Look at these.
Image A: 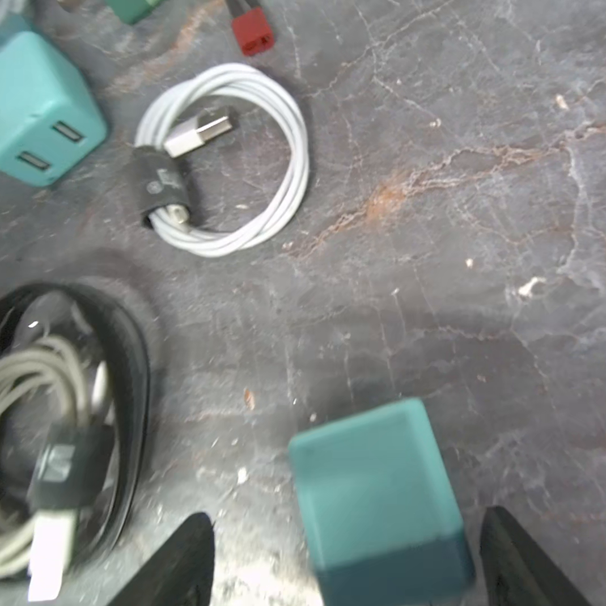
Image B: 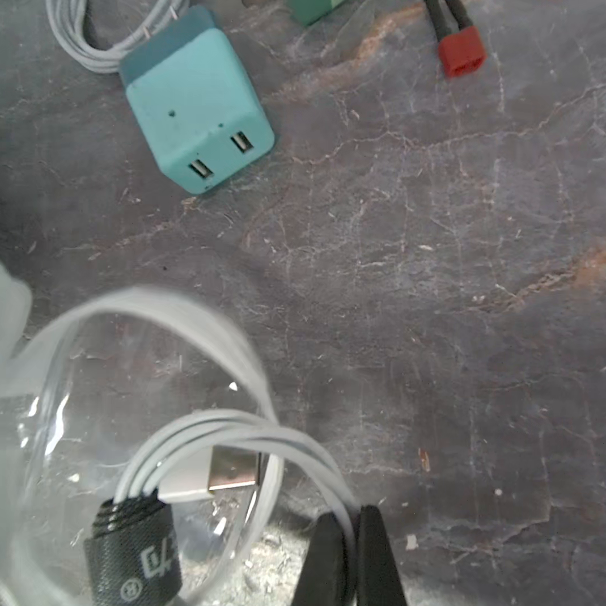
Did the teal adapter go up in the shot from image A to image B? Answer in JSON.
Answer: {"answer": "yes"}
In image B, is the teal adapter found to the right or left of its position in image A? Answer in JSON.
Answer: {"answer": "left"}
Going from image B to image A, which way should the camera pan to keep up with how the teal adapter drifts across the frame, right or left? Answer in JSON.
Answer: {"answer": "right"}
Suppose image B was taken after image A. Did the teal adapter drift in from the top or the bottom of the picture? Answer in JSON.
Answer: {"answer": "the bottom"}
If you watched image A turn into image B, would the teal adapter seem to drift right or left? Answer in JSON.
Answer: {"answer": "left"}
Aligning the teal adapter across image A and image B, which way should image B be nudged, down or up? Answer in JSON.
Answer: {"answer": "down"}
